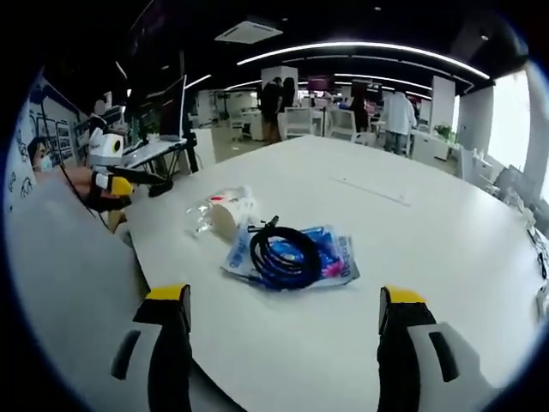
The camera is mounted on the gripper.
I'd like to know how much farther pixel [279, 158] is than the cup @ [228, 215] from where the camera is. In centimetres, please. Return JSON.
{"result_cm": 42.9}
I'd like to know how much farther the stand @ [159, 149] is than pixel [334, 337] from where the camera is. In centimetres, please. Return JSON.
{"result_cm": 31.2}
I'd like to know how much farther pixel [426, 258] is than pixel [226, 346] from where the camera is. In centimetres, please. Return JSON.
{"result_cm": 9.9}
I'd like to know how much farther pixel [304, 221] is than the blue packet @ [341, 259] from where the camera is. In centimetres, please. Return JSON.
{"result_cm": 12.2}
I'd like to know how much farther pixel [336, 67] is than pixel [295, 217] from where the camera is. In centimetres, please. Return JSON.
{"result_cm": 364.4}
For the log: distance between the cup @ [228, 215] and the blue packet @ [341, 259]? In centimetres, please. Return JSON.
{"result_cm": 21.8}
